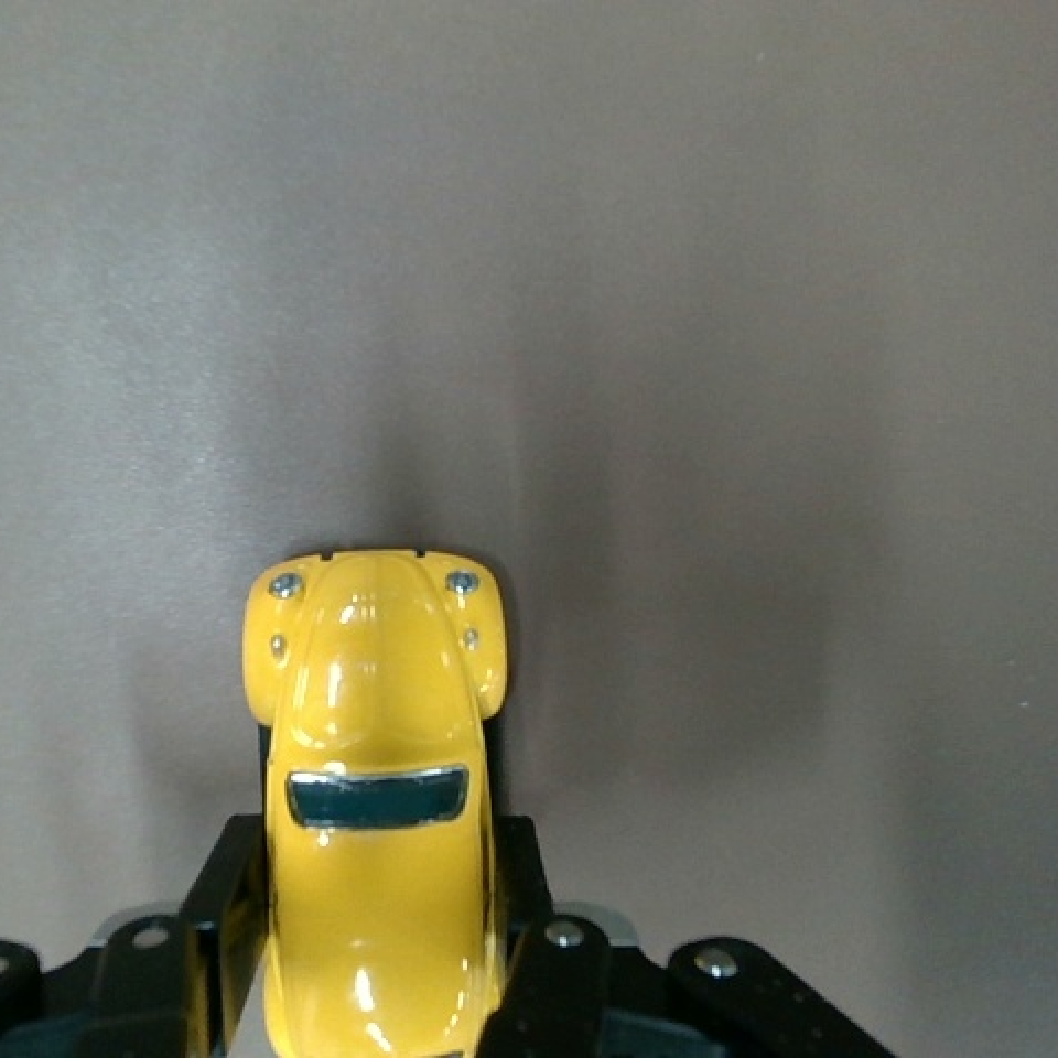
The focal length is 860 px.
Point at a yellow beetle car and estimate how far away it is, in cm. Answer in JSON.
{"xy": [373, 649], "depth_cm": 14.6}
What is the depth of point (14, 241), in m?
0.16
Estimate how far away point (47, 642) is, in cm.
17.1
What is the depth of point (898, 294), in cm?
17.4
